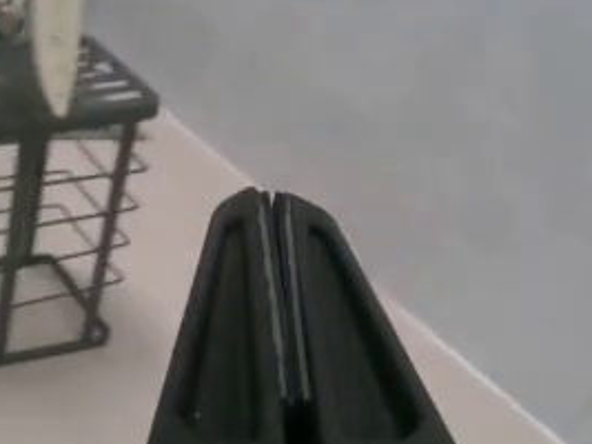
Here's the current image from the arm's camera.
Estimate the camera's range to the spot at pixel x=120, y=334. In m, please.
0.631 meters.

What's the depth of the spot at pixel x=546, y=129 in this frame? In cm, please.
71.9 centimeters.

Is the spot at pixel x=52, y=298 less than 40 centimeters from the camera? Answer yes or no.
No.

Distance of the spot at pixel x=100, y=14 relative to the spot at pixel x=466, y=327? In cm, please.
76.7 centimeters.

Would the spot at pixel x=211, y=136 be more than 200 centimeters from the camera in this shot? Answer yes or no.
No.

